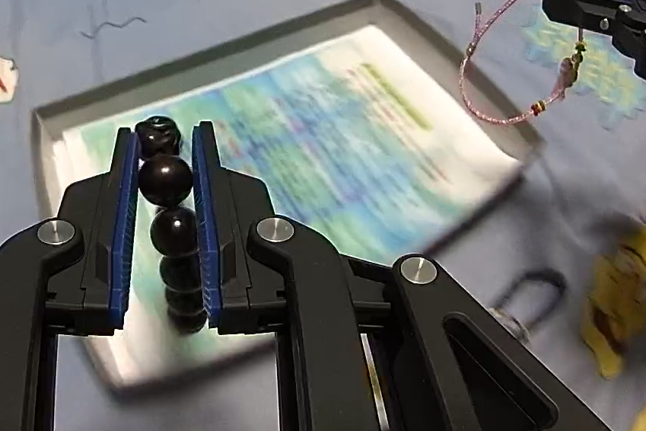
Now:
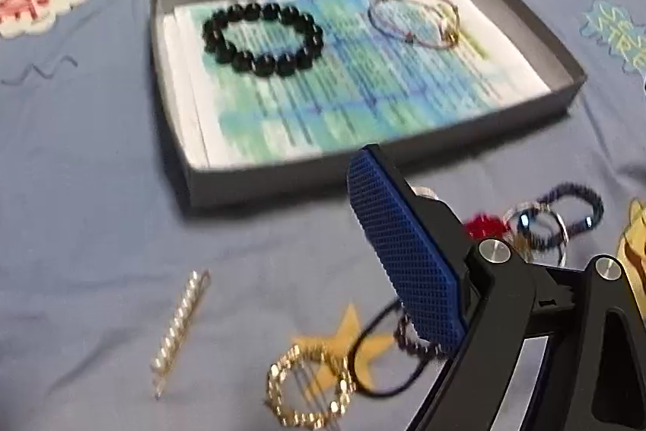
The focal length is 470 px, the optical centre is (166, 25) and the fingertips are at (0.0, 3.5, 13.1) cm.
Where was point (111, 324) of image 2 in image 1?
out of view
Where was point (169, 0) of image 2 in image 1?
[54, 126]
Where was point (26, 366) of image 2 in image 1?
out of view
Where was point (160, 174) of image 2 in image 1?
[82, 357]
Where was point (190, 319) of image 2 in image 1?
out of view
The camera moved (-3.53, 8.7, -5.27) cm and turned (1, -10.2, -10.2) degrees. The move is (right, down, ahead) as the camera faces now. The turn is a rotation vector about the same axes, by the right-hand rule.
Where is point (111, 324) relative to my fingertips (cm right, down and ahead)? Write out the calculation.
In image 1: out of view, so can't triangulate
Depth by eye ≈ 17.9 cm
Right of the camera ≈ -2.5 cm
Down from the camera ≈ 13.4 cm
Offset = (right, down, depth) − fingertips = (-2.5, 13.4, 17.9) − (0.0, 3.5, 13.1) = (-2.5, 9.9, 4.8) cm
Between the fingers? no
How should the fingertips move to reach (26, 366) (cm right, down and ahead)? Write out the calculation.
In image 1: out of view, so can't triangulate
Depth by eye ≈ 15.8 cm
Right of the camera ≈ -6.1 cm
Down from the camera ≈ 14.8 cm
Offset = (right, down, depth) − fingertips = (-6.1, 14.8, 15.8) − (0.0, 3.5, 13.1) = (-6.1, 11.3, 2.7) cm
Between the fingers? no
